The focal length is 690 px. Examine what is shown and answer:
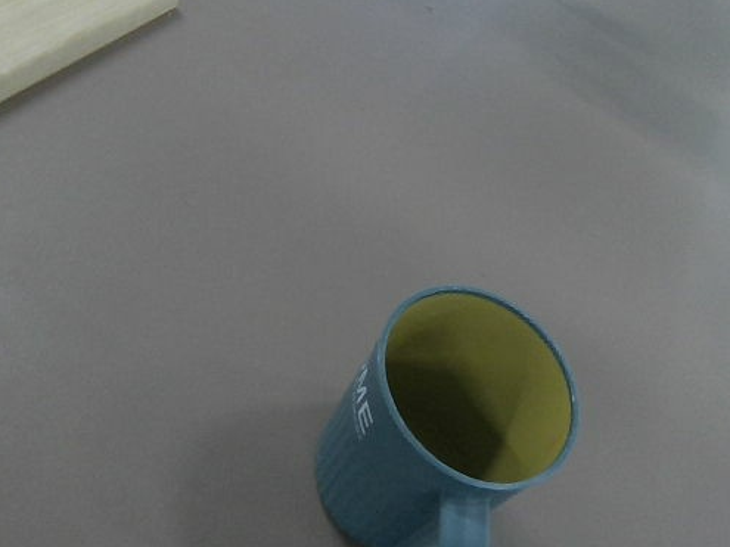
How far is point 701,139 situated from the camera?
610 millimetres

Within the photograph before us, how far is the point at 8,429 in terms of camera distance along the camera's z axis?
0.277 meters

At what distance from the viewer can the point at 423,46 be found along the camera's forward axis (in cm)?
54.7

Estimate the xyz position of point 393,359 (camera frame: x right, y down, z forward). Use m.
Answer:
(0.012, 0.037, 0.297)

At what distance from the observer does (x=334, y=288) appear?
37.4cm

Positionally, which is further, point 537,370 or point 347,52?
point 347,52

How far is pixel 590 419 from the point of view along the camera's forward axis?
0.379 m

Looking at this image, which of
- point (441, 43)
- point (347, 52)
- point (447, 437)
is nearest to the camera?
point (447, 437)

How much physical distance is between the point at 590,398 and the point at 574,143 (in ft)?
0.764

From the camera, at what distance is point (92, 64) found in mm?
414

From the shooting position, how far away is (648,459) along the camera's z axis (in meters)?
0.375

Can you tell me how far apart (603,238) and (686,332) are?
0.277 feet

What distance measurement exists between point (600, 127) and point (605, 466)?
12.19 inches

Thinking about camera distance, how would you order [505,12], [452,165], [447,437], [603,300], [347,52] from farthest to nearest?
[505,12] > [347,52] > [452,165] > [603,300] > [447,437]

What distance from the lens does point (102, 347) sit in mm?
311

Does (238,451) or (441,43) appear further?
(441,43)

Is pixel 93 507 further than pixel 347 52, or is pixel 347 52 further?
pixel 347 52

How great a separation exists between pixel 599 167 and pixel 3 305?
0.419 m

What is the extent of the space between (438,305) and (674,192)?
359mm

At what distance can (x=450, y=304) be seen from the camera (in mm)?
273

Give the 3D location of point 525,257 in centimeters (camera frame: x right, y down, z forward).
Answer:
(10.4, -1.0, 44.1)

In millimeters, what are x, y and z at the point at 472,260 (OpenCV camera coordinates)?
(67, -8, 423)

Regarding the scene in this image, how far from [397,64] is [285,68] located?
94 millimetres
